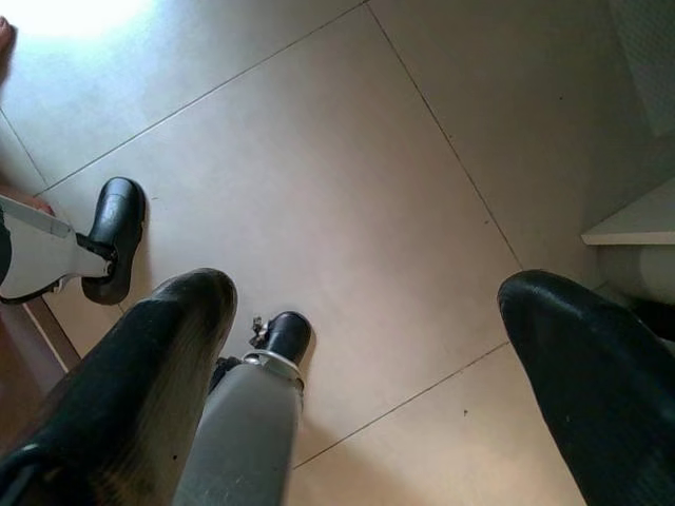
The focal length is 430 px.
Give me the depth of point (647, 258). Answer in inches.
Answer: Approx. 22.0 in
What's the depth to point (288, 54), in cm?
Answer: Approx. 63.8 cm
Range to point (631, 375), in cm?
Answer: Approx. 6.2 cm
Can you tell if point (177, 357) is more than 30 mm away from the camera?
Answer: Yes
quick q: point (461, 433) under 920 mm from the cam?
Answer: Yes
